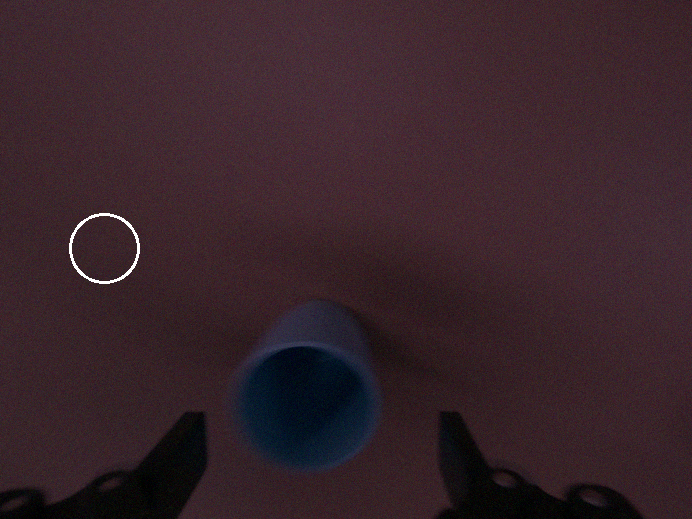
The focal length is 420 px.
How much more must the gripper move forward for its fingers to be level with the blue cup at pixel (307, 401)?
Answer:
115 millimetres
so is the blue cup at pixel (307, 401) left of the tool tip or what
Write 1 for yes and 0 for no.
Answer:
1
